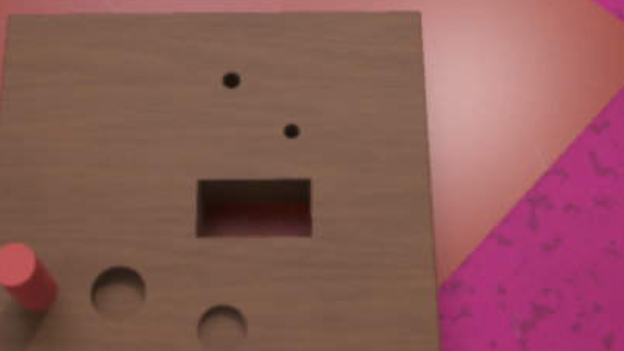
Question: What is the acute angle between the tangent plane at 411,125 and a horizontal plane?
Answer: roughly 0 deg

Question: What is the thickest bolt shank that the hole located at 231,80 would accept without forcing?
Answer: roughly 0.5 centimeters

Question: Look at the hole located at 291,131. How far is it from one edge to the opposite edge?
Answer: roughly 0.4 centimeters

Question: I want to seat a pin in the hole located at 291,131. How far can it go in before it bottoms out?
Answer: roughly 0.6 centimeters

